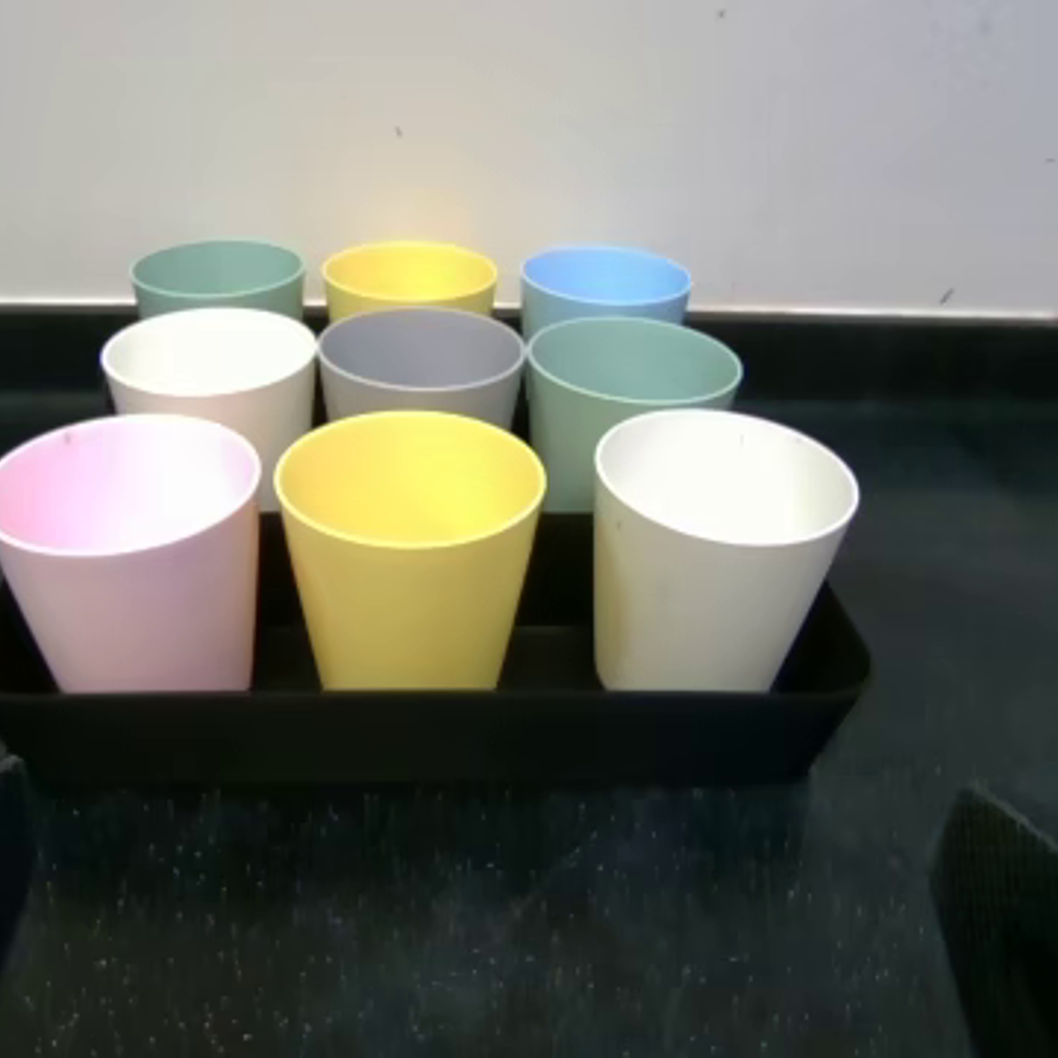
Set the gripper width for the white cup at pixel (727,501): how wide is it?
approximately 6.3 centimeters
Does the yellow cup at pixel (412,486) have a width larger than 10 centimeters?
no
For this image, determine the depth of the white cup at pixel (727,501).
approximately 29.5 centimeters
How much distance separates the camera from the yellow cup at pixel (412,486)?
approximately 29.4 centimeters
